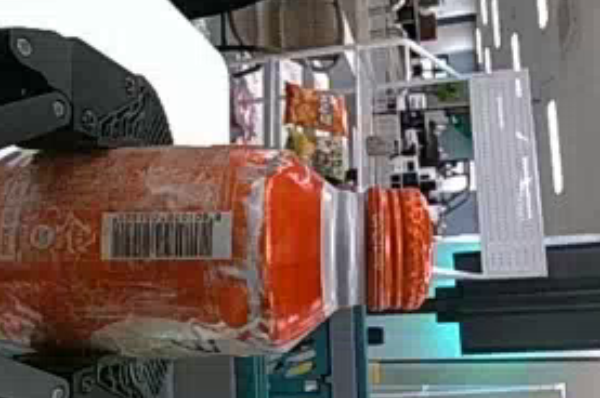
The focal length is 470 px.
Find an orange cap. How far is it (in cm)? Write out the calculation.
Position in the image: (399, 249)
Opposite edges: (399, 191), (399, 308)
Span in pixels = 308 − 191 = 117 px
Actual span ≈ 3.7 cm
Depth = focal length × actual span ÷ span in pixels = 470 × 3.7 ÷ 117 = 14.9 cm
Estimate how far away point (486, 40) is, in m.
7.927
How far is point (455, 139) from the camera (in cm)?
863.4
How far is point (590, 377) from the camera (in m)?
2.019
